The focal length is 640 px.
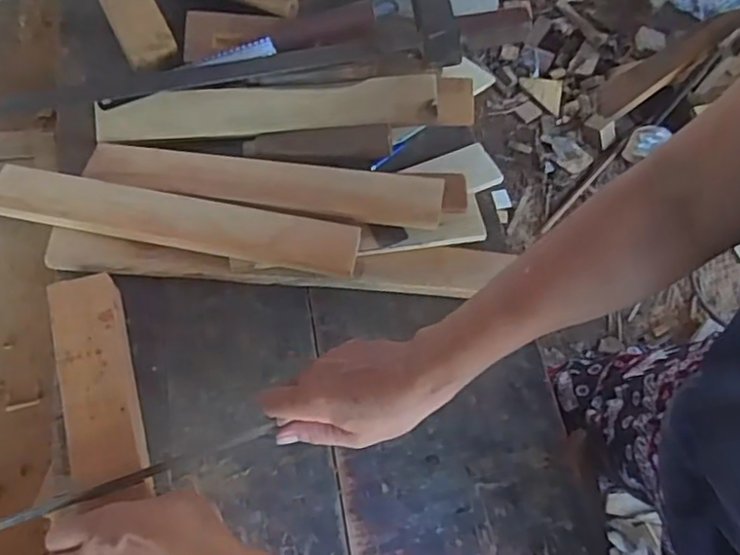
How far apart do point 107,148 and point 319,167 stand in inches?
7.83

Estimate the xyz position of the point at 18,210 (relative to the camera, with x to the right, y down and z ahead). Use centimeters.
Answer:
(-30.5, -5.8, 55.5)

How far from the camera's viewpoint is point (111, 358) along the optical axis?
1.600ft

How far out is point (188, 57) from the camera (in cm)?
62.1

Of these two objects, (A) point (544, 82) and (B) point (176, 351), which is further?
(A) point (544, 82)

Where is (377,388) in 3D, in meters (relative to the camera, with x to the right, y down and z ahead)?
(0.005, 0.077, 0.441)

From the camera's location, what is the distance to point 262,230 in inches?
21.85

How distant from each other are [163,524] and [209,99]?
0.383 m

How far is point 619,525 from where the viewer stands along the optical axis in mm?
1229

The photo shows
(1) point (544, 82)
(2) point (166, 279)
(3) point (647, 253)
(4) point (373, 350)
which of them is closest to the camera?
(3) point (647, 253)

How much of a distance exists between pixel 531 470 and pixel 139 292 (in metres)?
0.370

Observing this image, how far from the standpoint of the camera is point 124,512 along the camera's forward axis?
16.40 inches

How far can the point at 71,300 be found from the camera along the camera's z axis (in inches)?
19.58

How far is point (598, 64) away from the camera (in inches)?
65.67

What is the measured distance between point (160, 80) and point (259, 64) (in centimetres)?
9.4

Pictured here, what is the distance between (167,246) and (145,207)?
1.54 inches

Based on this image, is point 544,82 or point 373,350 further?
point 544,82

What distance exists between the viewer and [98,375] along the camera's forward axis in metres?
0.481

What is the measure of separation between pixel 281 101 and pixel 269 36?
0.246 feet

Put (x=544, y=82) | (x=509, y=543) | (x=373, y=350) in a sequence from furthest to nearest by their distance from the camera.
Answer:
1. (x=544, y=82)
2. (x=509, y=543)
3. (x=373, y=350)

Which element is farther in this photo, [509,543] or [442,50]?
[442,50]

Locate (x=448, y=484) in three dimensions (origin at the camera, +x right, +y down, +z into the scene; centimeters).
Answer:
(6.5, 17.0, 52.6)

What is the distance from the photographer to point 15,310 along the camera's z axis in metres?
0.624
